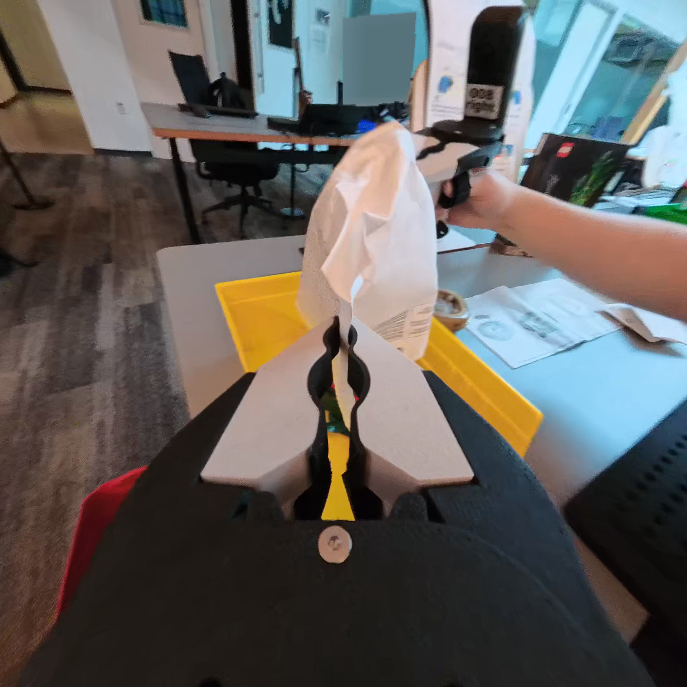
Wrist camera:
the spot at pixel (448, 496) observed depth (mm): 61
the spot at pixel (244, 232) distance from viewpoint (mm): 2300
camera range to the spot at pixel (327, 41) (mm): 3680
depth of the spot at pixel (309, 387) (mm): 90
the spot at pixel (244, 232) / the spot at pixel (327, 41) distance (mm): 3322
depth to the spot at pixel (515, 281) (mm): 657
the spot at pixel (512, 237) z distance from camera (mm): 370
